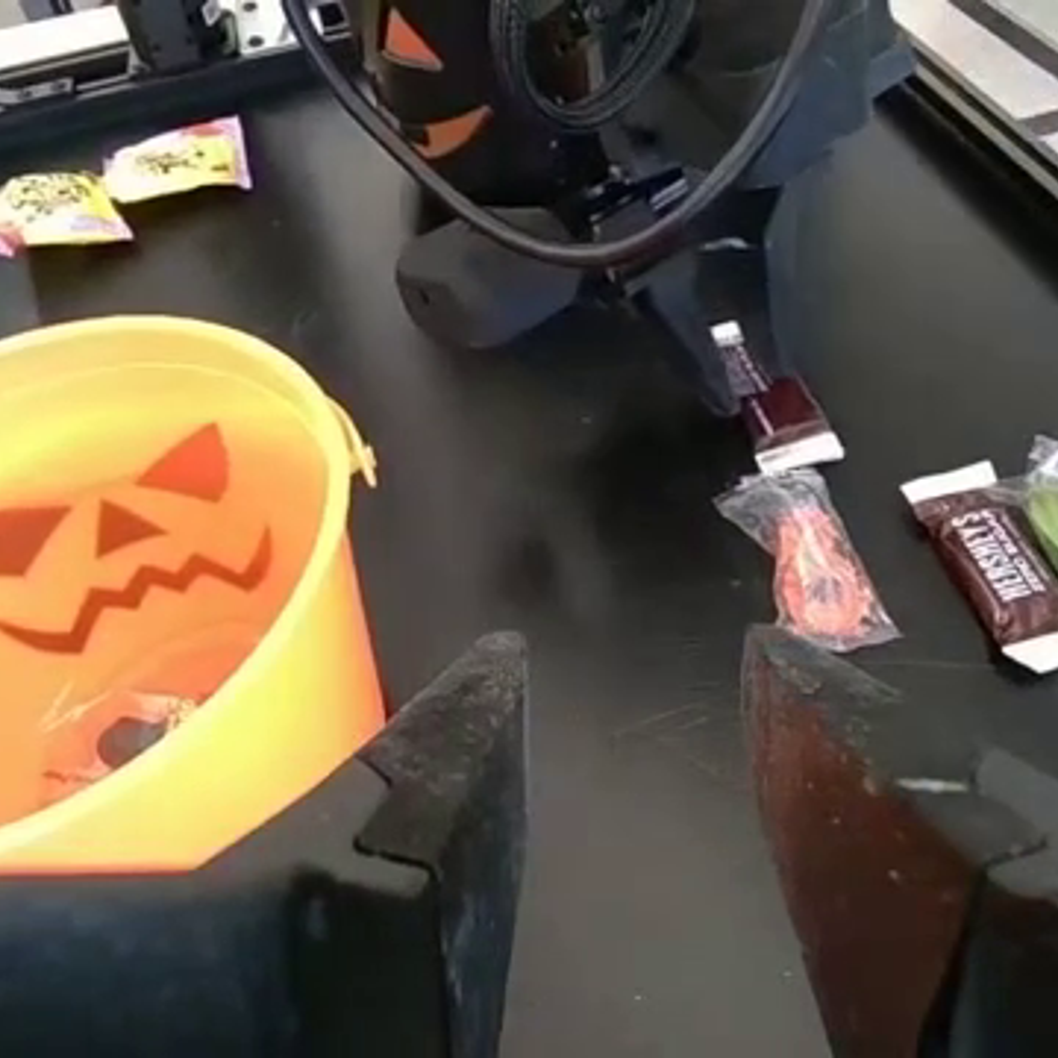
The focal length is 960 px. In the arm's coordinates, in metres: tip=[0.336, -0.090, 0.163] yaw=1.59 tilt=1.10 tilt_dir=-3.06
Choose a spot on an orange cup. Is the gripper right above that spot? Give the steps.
Orange cup: at (16, 621)
Where the gripper would land: (655, 1054)
Offset right in the picture ~ -0.181 m
Offset up in the picture ~ 0.109 m
Picture right, in the arm's axes = (cos(yaw), sin(yaw)) = (cos(1.59), sin(1.59)) = (-0.019, 1.000)
Picture up, in the arm's axes = (-sin(yaw), cos(yaw)) = (-1.000, -0.019)
Move = offset right * picture right + offset up * picture up = -0.181 * (-0.019, 1.000) + 0.109 * (-1.000, -0.019) = (-0.106, -0.183) m
New position = tip + move = (0.336, -0.090) + (-0.106, -0.183) = (0.230, -0.273) m
Length of the move = sqrt((-0.106)**2 + (-0.183)**2) = 0.211 m
Lined up (within 0.02 m)? 0.211 >= 0.02, so no
